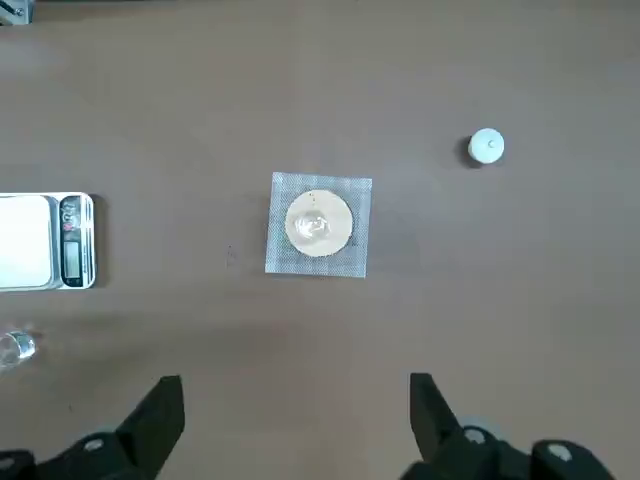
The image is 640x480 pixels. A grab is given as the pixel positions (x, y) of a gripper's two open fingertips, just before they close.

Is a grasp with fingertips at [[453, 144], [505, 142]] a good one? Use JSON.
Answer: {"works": true}

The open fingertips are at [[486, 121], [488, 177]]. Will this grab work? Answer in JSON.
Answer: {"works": true}

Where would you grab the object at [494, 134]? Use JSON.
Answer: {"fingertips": [[469, 129], [490, 169]]}

